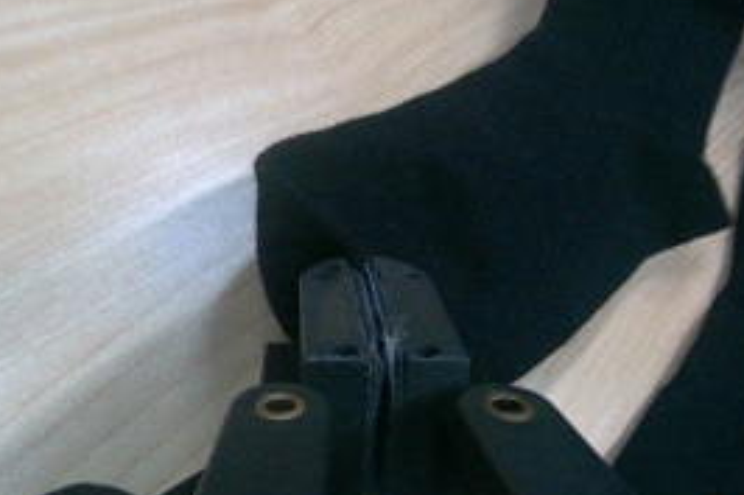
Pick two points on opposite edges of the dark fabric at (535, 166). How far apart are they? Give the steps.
Real size: about 8.9 cm
Endpoints: (475, 71), (613, 288)
Size in the image = sqrt((613 - 475)^2 + (288 - 71)^2) = 257 px
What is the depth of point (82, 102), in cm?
16.0
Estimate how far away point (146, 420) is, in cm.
12.9
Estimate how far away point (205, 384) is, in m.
0.136
